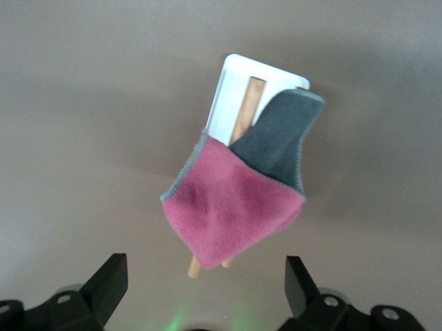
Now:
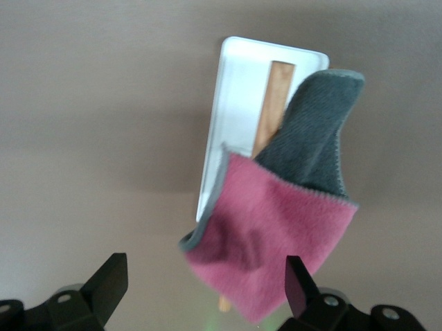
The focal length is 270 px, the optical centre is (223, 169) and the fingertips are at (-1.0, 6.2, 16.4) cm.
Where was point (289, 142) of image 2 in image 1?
[256, 137]
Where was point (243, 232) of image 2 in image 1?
[208, 196]
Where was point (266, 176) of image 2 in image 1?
[235, 161]
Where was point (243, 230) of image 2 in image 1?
[208, 194]
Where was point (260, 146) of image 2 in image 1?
[235, 138]
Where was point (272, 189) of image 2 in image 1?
[238, 171]
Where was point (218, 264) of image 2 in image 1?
[186, 216]
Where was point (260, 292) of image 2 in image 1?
[214, 244]
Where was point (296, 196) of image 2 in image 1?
[256, 180]
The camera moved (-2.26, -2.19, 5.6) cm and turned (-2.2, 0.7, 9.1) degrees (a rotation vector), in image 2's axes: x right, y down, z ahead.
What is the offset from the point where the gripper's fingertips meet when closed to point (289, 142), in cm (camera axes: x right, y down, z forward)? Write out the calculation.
In image 1: (256, 137)
Lens distortion: small
Corrected for the turn = (256, 137) rotated by (2.2, -0.7, -9.1) degrees = (247, 122)
Disparity in x = 247 - 289 = -42 px
Pixels from centre = 247 - 223 = 24 px
Depth = (focal length * move right - pixels from centre * move ahead) / disparity = (270 * (-2.26) - 24 * 5.6) / (-42) = (-610.2 - 134.4) / (-42) = -744.6 / (-42) = 17.7 cm
Right of the camera = (x - centre x) * depth / focal length = (289 - 223) * 17.7 / 270 = 4.3 cm
Down from the camera = (y - centre y) * depth / focal length = (142 - 169) * 17.7 / 270 = -1.8 cm
Offset = (right, down, depth) - fingertips = (4.3, -1.8, 17.7) - (-1.0, 6.2, 16.4) = (5.3, -8.0, 1.3) cm
Would the fingertips close on that exact spot? no
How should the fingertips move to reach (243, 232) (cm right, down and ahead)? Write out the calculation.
In image 1: (208, 196)
Lens distortion: small
Corrected for the turn = (208, 196) rotated by (2.2, -0.7, -9.1) degrees = (208, 188)
Disparity in y = 188 - 232 = -44 px
Pixels from centre = 188 - 169 = 19 px
Depth = (focal length * move down - pixels from centre * move ahead) / disparity = (270 * (-2.19) - 19 * 5.6) / (-44) = (-591.3 - 106.4) / (-44) = -697.7 / (-44) = 15.9 cm
Right of the camera = (x - centre x) * depth / focal length = (243 - 223) * 15.9 / 270 = 1.2 cm
Down from the camera = (y - centre y) * depth / focal length = (232 - 169) * 15.9 / 270 = 3.7 cm
Offset = (right, down, depth) - fingertips = (1.2, 3.7, 15.9) - (-1.0, 6.2, 16.4) = (2.2, -2.5, -0.5) cm
Would the fingertips close on that exact spot? no
